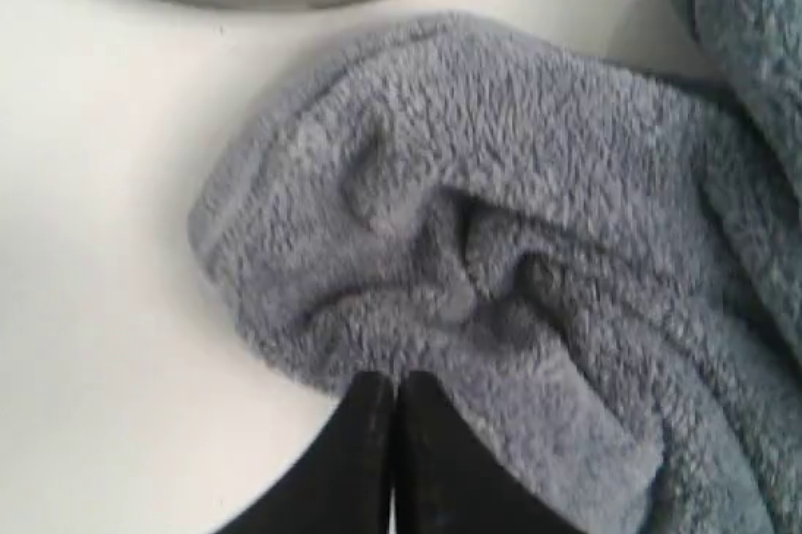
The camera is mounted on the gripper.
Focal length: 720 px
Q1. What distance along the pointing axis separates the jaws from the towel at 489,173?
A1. 60 millimetres.

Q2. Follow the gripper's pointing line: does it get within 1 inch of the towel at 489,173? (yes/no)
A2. No

